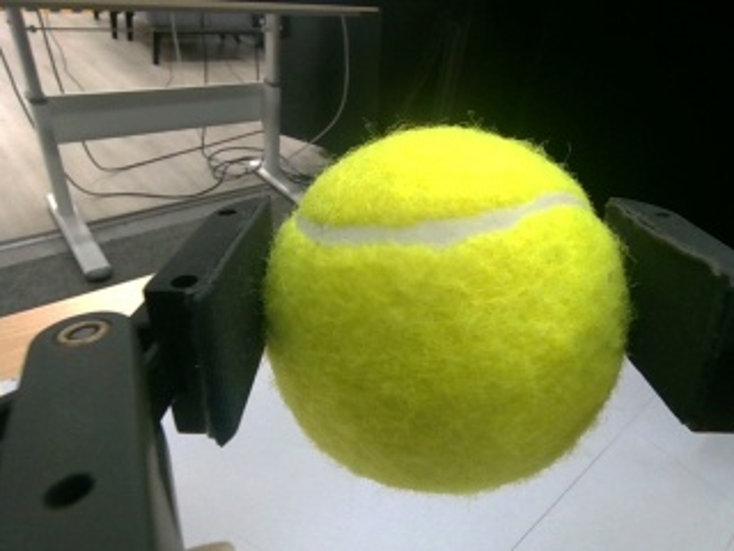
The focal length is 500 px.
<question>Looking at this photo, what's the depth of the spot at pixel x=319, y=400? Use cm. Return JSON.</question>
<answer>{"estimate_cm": 6.8}</answer>
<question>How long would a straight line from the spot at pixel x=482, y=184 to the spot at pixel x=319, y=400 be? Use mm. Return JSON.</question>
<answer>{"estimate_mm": 36}</answer>
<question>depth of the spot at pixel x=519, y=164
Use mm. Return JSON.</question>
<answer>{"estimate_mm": 66}</answer>
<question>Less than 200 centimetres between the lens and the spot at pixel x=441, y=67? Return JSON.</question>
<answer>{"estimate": true}</answer>
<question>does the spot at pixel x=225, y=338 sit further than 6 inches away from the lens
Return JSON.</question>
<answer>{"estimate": false}</answer>
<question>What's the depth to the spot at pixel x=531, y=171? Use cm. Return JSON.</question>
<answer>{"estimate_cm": 6.6}</answer>
